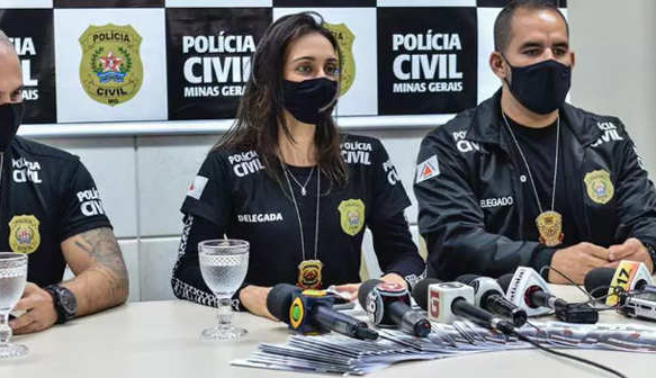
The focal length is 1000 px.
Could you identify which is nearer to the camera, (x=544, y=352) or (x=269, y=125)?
(x=544, y=352)

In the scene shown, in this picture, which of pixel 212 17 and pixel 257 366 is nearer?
pixel 257 366

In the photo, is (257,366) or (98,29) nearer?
(257,366)

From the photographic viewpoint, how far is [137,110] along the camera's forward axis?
3.39m

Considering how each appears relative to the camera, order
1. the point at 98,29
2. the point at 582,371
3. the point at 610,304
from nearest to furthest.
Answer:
the point at 582,371 → the point at 610,304 → the point at 98,29

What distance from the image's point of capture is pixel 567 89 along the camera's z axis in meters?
2.81

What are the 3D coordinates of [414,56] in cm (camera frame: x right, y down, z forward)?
(31, -48, 357)

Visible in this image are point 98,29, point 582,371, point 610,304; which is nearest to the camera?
point 582,371

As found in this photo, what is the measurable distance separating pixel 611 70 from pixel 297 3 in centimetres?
129

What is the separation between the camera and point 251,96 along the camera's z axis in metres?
2.75

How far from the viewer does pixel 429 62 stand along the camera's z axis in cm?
358

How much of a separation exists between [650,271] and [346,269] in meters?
0.81

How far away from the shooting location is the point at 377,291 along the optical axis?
1.88 m

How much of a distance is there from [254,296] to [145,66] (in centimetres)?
151

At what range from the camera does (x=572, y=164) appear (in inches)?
112

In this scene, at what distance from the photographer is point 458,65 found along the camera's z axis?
11.8 ft

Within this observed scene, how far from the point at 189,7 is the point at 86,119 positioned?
0.51 meters

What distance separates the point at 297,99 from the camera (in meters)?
2.66

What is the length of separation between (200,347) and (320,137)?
106 cm

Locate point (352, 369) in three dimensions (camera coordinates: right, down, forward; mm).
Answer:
(40, 288, 1598)

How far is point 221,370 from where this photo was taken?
1.63 metres

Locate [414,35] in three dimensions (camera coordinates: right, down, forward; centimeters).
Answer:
(31, -55, 357)
